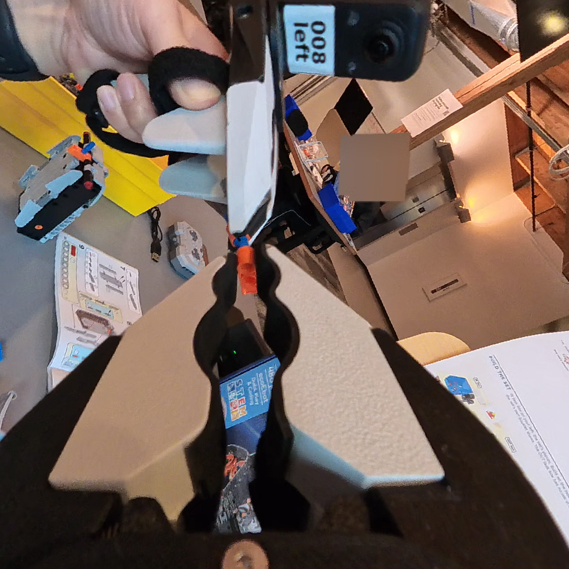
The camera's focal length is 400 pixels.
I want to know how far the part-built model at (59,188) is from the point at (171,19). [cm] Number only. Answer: 25.5
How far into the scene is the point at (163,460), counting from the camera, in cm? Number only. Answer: 6.5
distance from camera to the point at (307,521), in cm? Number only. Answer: 38.5
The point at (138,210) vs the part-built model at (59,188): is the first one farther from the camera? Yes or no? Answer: yes
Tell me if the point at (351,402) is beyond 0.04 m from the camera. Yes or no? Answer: yes
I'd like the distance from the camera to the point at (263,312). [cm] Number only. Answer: 111.5
